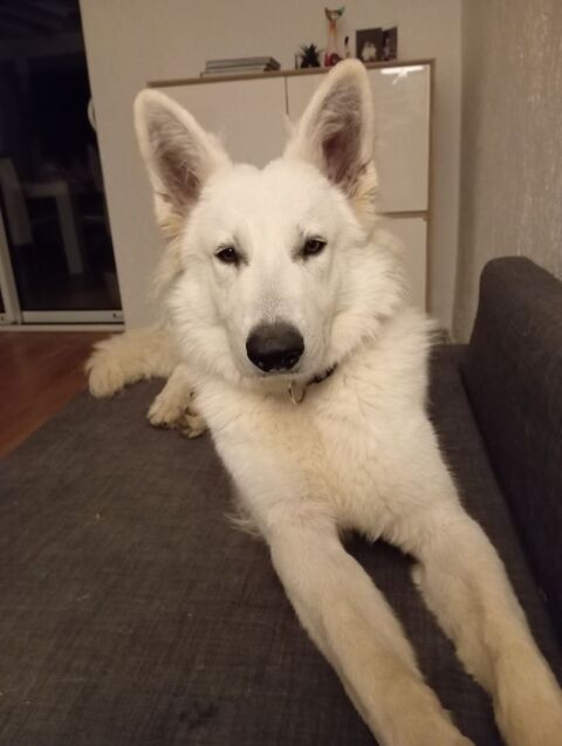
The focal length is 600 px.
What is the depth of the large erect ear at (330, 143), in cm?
57.5
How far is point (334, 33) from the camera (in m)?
2.637
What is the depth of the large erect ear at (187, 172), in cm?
57.5
